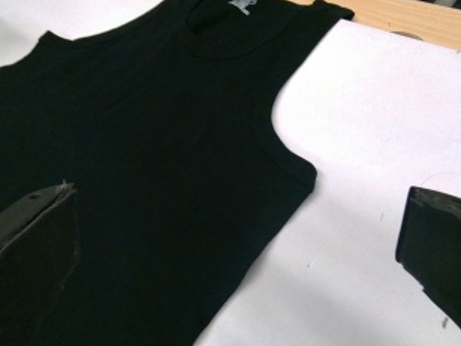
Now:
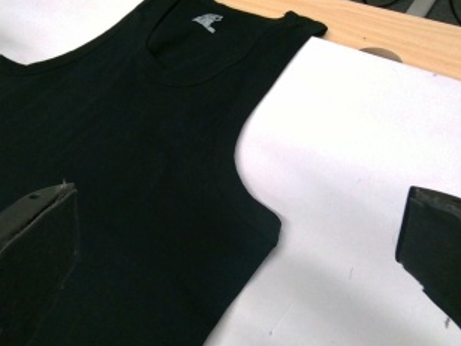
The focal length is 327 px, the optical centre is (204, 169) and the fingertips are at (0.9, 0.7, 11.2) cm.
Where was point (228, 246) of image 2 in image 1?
[267, 191]
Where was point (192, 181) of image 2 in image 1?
[232, 137]
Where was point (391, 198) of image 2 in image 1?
[417, 157]
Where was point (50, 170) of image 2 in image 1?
[98, 127]
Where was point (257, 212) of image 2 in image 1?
[294, 162]
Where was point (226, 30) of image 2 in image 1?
[260, 13]
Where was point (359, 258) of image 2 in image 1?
[390, 205]
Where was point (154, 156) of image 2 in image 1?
[196, 116]
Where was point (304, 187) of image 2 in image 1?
[337, 144]
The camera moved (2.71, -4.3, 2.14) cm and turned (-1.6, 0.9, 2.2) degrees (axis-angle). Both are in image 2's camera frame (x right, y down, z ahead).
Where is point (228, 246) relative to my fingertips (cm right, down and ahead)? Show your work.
Same point in image 1: (267, 191)
Lens distortion: small
Corrected for the turn = (267, 191) rotated by (1.6, -0.9, -2.2) degrees = (262, 179)
Disparity in y = 179 − 246 = -67 px
Pixels from centre = 179 − 169 = 10 px
Depth = (focal length × move down − pixels from centre × move ahead) / disparity = (327 × (-4.3) − 10 × 2.14) / (-67) = (-1406.1 − 21.4) / (-67) = -1427.5 / (-67) = 21.3 cm
Right of the camera = (x − centre x) × depth / focal length = (228 − 204) × 21.3 / 327 = 1.6 cm
Down from the camera = (y − centre y) × depth / focal length = (246 − 169) × 21.3 / 327 = 5.0 cm
From the fingertips = (right, down, depth) − fingertips = (1.6, 5.0, 21.3) − (0.9, 0.7, 11.2) = (0.7, 4.3, 10.1) cm
Between the fingers? no
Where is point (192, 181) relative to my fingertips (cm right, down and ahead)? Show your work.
Same point in image 1: (232, 137)
Lens distortion: small
Corrected for the turn = (232, 137) rotated by (1.6, -0.9, -2.2) degrees = (225, 127)
Disparity in y = 127 − 181 = -54 px
Pixels from centre = 127 − 169 = -42 px
Depth = (focal length × move down − pixels from centre × move ahead) / disparity = (327 × (-4.3) − (-42) × 2.14) / (-54) = (-1406.1 − (-89.88)) / (-54) = -1316.22 / (-54) = 24.4 cm
Right of the camera = (x − centre x) × depth / focal length = (192 − 204) × 24.4 / 327 = -0.9 cm
Down from the camera = (y − centre y) × depth / focal length = (181 − 169) × 24.4 / 327 = 0.9 cm
From the fingertips = (right, down, depth) − fingertips = (-0.9, 0.9, 24.4) − (0.9, 0.7, 11.2) = (-1.8, 0.2, 13.2) cm
Between the fingers? no
